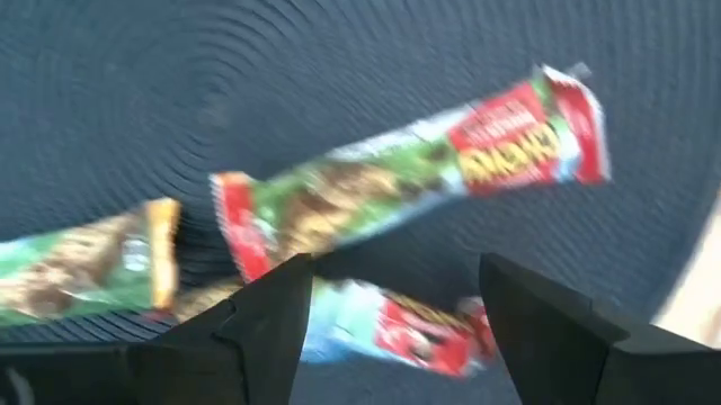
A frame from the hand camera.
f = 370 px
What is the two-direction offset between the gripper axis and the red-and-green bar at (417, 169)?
right by 0.8 cm, up by 2.4 cm
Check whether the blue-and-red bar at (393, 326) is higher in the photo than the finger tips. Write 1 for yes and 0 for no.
0
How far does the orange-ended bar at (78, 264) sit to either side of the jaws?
left by 11.5 cm
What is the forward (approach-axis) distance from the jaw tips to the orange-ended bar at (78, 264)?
2.2 cm
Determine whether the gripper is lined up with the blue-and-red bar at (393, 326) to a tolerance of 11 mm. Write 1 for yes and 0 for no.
0
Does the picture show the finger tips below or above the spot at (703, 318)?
above
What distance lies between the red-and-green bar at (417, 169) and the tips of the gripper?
3.4 cm
